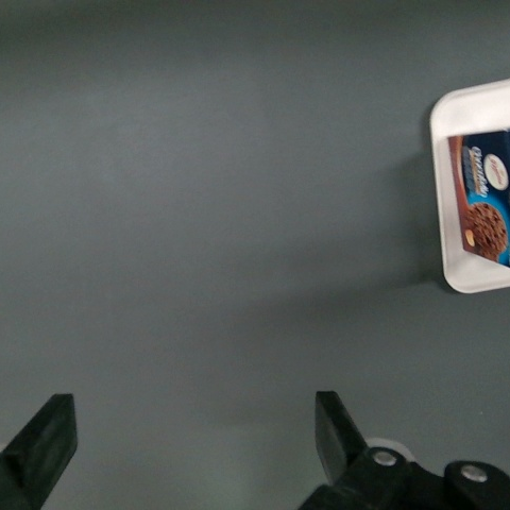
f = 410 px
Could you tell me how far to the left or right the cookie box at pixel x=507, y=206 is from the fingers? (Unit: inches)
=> Right 11.2 inches.
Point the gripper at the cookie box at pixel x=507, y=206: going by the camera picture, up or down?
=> Up.
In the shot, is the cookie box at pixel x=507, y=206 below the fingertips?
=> No.
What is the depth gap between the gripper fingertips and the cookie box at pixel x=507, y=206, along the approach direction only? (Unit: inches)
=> 9.4 inches.
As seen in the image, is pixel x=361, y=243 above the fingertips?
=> Yes.
